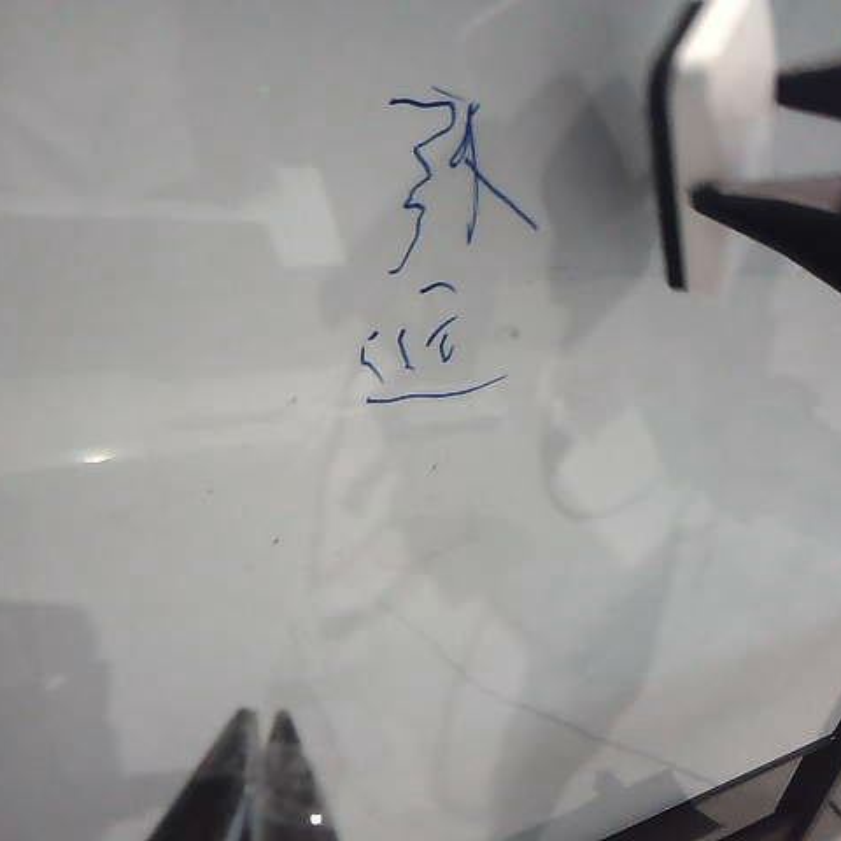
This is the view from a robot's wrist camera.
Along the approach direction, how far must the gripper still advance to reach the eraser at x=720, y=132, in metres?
0.26 m from the fingertips.
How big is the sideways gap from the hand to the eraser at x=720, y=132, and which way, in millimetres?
That's 154 mm right.
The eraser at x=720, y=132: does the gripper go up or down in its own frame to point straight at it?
The gripper should go up.
